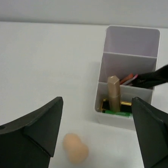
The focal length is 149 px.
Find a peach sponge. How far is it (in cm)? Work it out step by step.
Pixel: (75, 153)
Endpoints: (64, 136), (84, 160)
Apparent span = sqrt((84 - 64)^2 + (160 - 136)^2) = 31 px
Real span: about 5.6 cm
Distance = focal length * real span / apparent span = 149 * 5.6 / 31 = 26.9 cm
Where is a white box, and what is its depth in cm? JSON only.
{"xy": [131, 41], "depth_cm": 29.0}
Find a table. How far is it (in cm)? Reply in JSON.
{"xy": [22, 62], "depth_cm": 42.5}
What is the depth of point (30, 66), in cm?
41.4
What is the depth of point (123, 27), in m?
0.27
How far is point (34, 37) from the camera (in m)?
0.48
